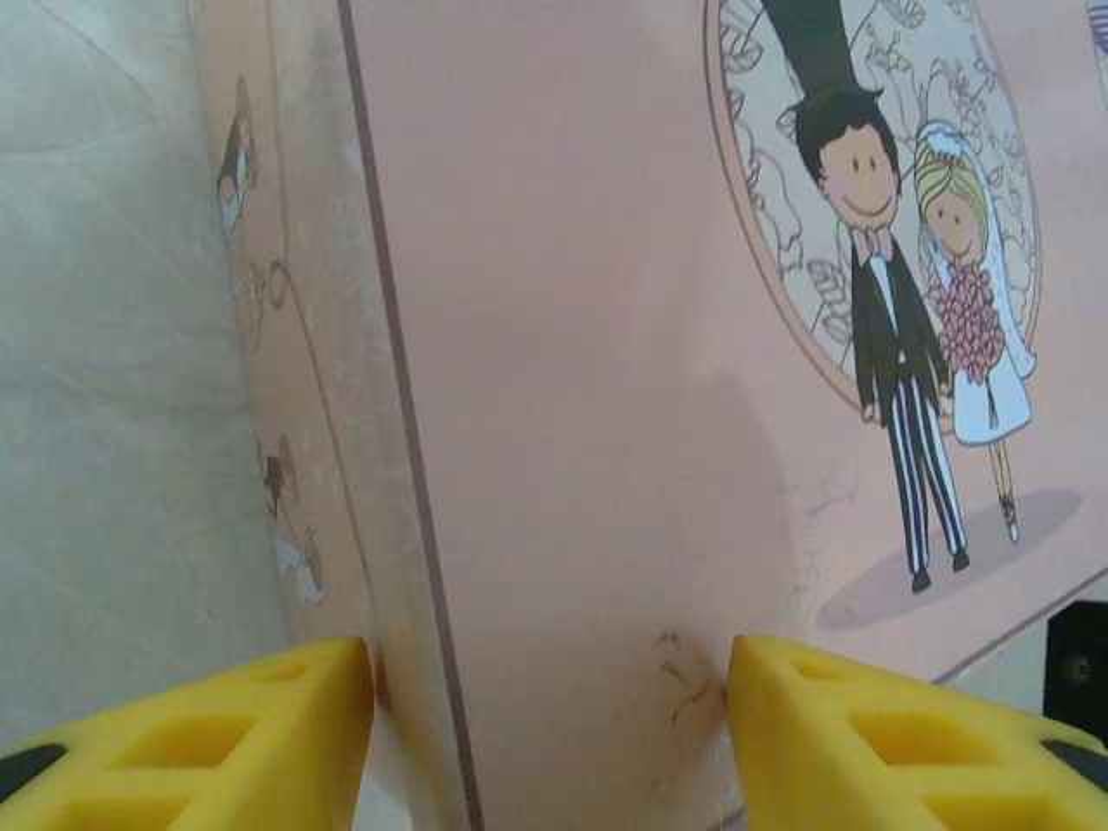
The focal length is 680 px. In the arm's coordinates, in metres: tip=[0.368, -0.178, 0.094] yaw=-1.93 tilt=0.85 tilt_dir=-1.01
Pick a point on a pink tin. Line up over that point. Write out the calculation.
Pink tin: pixel (572, 347)
Where the gripper would land: (550, 675)
Offset right in the image ≈ -0.003 m
Offset up in the image ≈ 0.043 m
Image right, in the arm's axes = (cos(yaw), sin(yaw)) = (cos(-1.93), sin(-1.93)) = (-0.352, -0.936)
Image up, in the arm's axes = (-sin(yaw), cos(yaw)) = (0.936, -0.352)
Move = offset right × image right + offset up × image up = -0.003 × (-0.352, -0.936) + 0.043 × (0.936, -0.352) = (0.041, -0.012) m
Target = tip + move = (0.368, -0.178) + (0.041, -0.012) = (0.409, -0.190) m
Length of the move = √(0.041² + (-0.012)²) = 0.043 m
Lined up before the move (within 0.02 m)? 0.043 ≥ 0.02, so no
